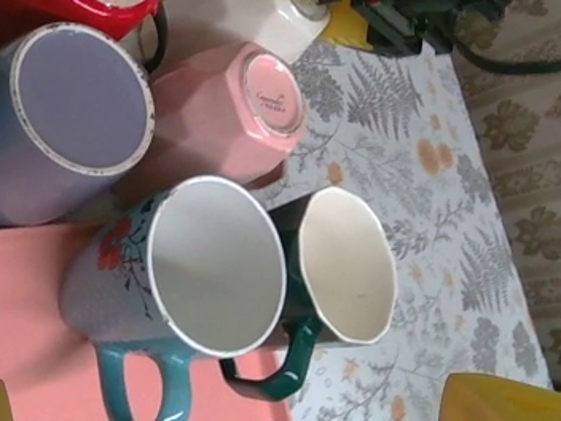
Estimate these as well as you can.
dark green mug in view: True
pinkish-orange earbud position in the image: Can't see any pinkish-orange earbud
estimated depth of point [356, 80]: 24.1 inches
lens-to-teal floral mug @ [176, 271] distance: 12.6 inches
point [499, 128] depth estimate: 32.6 inches
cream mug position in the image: [281, 19]
